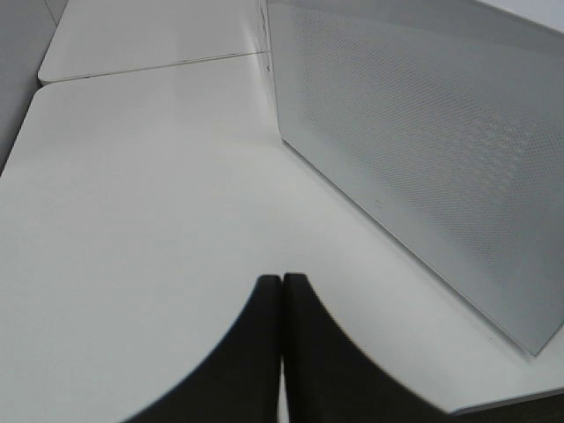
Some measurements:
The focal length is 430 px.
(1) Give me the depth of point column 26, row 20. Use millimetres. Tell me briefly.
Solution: 744 millimeters or so.
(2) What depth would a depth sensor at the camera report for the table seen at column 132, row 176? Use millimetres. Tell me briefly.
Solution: Close to 548 millimeters.
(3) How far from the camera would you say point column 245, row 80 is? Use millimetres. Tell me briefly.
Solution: The depth is 675 millimeters.
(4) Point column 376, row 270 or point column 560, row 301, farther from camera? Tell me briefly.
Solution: Point column 376, row 270 lies farther out.
